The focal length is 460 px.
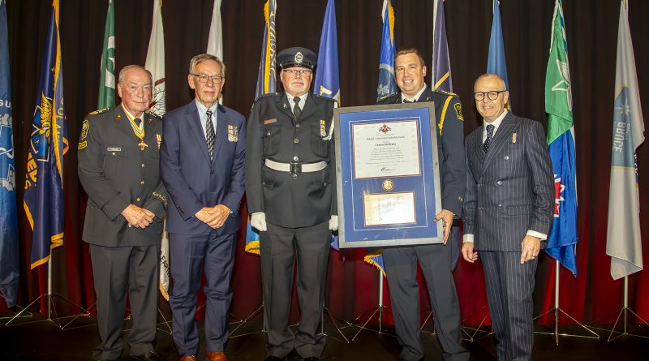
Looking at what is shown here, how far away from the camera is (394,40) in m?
4.12

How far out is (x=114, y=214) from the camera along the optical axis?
282cm

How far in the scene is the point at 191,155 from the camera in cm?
292

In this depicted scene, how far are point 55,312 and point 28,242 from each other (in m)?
0.77

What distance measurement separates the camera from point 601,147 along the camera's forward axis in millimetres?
4008

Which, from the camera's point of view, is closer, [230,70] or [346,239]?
[346,239]

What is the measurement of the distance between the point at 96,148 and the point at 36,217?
142cm

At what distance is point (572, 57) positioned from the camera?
406cm

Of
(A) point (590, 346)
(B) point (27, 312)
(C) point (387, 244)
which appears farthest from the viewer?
(B) point (27, 312)

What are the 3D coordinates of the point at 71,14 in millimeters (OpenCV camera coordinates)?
(-2335, -1536, 4281)

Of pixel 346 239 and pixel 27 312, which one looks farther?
pixel 27 312

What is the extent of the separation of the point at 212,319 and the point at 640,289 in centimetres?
363

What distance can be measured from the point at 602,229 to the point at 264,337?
9.89 ft

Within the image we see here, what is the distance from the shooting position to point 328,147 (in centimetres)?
299

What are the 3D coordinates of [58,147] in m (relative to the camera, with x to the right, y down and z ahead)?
(-2.22, -0.28, 3.85)

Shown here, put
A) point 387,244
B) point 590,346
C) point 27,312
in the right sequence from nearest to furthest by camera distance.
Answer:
point 387,244 → point 590,346 → point 27,312

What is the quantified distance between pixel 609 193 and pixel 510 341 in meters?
1.98

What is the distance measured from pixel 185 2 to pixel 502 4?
287 cm

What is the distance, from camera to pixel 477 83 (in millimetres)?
2793

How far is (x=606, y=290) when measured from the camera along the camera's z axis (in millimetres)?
4066

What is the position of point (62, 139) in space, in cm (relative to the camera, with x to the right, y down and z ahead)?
(-219, -35, 388)

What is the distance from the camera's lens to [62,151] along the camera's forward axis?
3887mm
